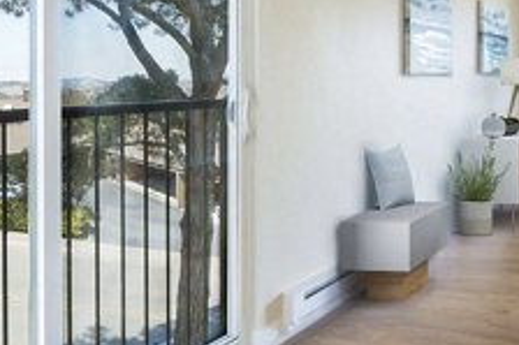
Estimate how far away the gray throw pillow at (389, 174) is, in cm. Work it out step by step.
Opposite edges: (385, 148), (394, 207)
Physical span ~ 31.8 cm
Span in the image = sqrt((394 - 385)**2 + (207 - 148)**2) = 60 px
Focal length ~ 1000 px
Depth = focal length * physical span / span in the image = 1000 * 31.8 / 60 = 530.0 cm
